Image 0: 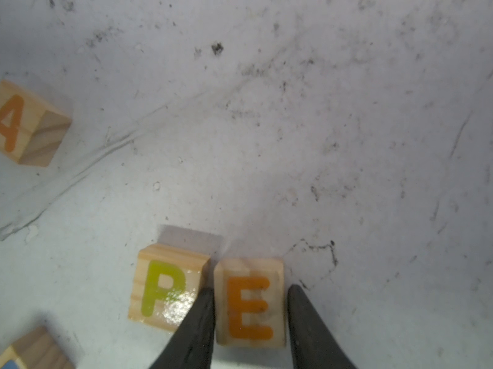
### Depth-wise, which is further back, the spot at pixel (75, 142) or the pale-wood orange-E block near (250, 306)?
Comparing the pale-wood orange-E block near (250, 306) and the spot at pixel (75, 142), the more distant object is the spot at pixel (75, 142).

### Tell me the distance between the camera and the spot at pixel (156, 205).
The spot at pixel (156, 205) sits 108 millimetres from the camera.

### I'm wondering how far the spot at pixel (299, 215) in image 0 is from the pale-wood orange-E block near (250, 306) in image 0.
The distance separating the pale-wood orange-E block near (250, 306) in image 0 and the spot at pixel (299, 215) in image 0 is roughly 43 millimetres.

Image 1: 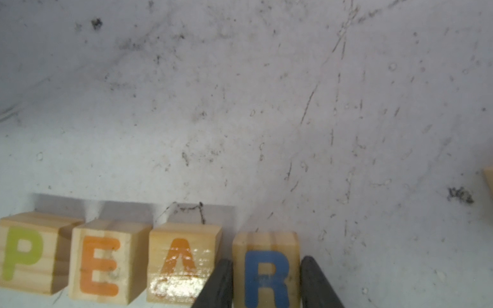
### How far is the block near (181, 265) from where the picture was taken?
The block near (181, 265) has a depth from the camera of 99 millimetres.

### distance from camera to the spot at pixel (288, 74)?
The distance from the camera to the spot at pixel (288, 74) comes out to 108 millimetres.

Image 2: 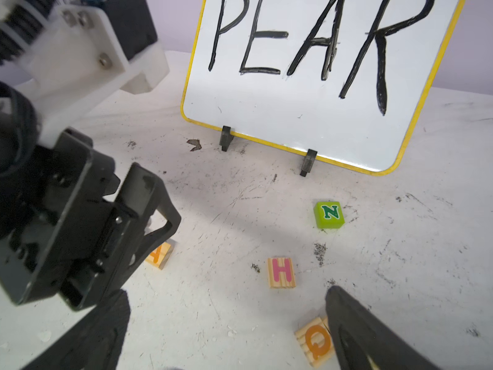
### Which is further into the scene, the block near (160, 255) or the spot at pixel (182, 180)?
Of the block near (160, 255) and the spot at pixel (182, 180), the one sitting further away is the spot at pixel (182, 180).

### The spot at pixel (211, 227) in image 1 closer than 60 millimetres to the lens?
nope

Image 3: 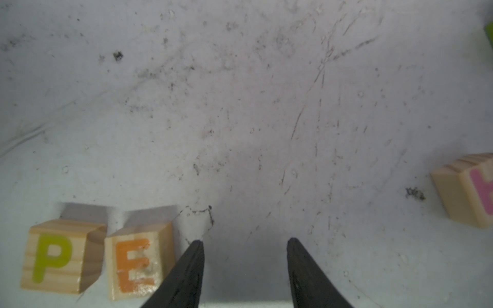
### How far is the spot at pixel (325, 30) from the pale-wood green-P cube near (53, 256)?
Going straight from the spot at pixel (325, 30) to the pale-wood green-P cube near (53, 256) covers 197 millimetres.

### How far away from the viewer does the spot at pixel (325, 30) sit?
From the viewpoint of this photo, the spot at pixel (325, 30) is 113 millimetres away.

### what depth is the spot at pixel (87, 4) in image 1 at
The distance from the camera to the spot at pixel (87, 4) in image 1 comes out to 122 millimetres.

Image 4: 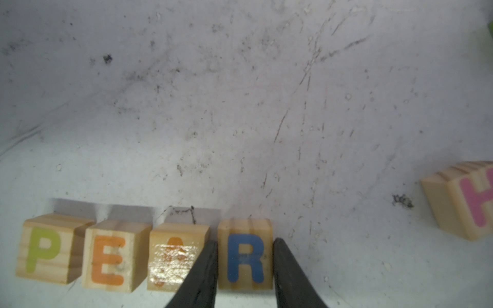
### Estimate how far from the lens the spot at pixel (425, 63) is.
The spot at pixel (425, 63) appears at a camera distance of 107 millimetres.

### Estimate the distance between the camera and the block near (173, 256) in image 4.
Seen from the camera, the block near (173, 256) in image 4 lies at a depth of 93 millimetres.

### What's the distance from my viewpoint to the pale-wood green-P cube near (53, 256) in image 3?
As far as I can tell, the pale-wood green-P cube near (53, 256) in image 3 is 88 millimetres from the camera.

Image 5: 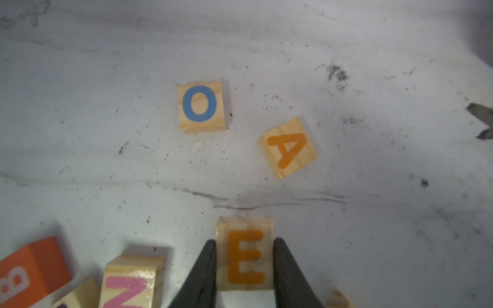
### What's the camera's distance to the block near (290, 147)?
The depth of the block near (290, 147) is 113 millimetres.

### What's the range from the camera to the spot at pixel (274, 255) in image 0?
The z-distance from the camera to the spot at pixel (274, 255) in image 0 is 100 millimetres.

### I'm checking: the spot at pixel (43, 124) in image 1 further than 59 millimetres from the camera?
yep

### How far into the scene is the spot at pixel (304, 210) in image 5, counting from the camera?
The spot at pixel (304, 210) in image 5 appears at a camera distance of 122 millimetres.

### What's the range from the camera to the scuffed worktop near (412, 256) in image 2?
The camera is separated from the scuffed worktop near (412, 256) in image 2 by 282 millimetres.

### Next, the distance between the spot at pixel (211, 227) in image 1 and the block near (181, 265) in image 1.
In the real scene, the spot at pixel (211, 227) in image 1 and the block near (181, 265) in image 1 are separated by 19 millimetres, point to point.

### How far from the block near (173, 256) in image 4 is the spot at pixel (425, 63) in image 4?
Taking depth into account, the spot at pixel (425, 63) in image 4 and the block near (173, 256) in image 4 are 184 millimetres apart.

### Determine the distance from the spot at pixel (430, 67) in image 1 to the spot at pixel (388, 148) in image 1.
distance from the spot at pixel (430, 67) in image 1 to the spot at pixel (388, 148) in image 1 is roughly 43 millimetres

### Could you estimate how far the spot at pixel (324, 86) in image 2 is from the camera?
The distance from the camera to the spot at pixel (324, 86) in image 2 comes out to 312 millimetres.

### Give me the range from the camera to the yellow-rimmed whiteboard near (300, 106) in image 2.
The picture puts the yellow-rimmed whiteboard near (300, 106) in image 2 at a depth of 322 millimetres.

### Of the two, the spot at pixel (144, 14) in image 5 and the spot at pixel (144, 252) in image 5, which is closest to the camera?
Between the spot at pixel (144, 14) in image 5 and the spot at pixel (144, 252) in image 5, the one closer to the camera is the spot at pixel (144, 252) in image 5.

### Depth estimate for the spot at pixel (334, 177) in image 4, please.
The distance between the lens and the spot at pixel (334, 177) in image 4 is 106 millimetres.

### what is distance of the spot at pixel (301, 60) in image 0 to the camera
The spot at pixel (301, 60) in image 0 is at a depth of 101 millimetres.

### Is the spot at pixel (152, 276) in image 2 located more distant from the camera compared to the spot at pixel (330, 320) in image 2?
yep

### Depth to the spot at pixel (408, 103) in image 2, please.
The distance between the lens and the spot at pixel (408, 103) in image 2 is 289 millimetres.

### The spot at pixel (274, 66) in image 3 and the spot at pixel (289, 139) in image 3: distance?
The real-world distance between the spot at pixel (274, 66) in image 3 and the spot at pixel (289, 139) in image 3 is approximately 45 millimetres.

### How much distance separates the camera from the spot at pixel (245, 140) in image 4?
Relative to the camera, the spot at pixel (245, 140) in image 4 sits at a depth of 109 millimetres.

